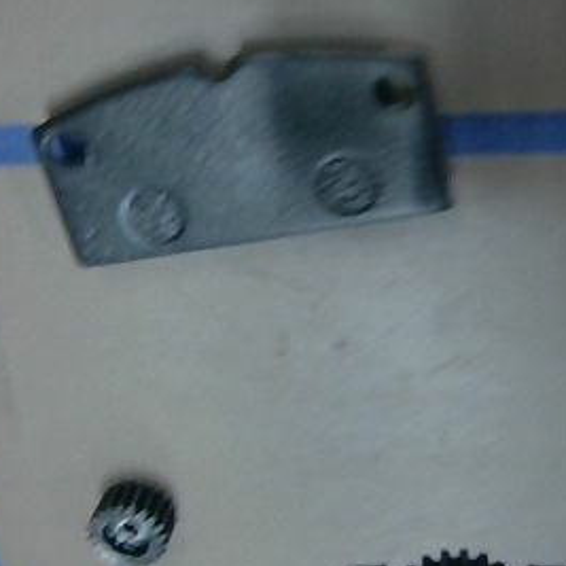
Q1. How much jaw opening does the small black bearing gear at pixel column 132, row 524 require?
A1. 21 mm

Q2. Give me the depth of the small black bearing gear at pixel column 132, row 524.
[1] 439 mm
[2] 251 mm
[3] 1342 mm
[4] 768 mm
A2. 2

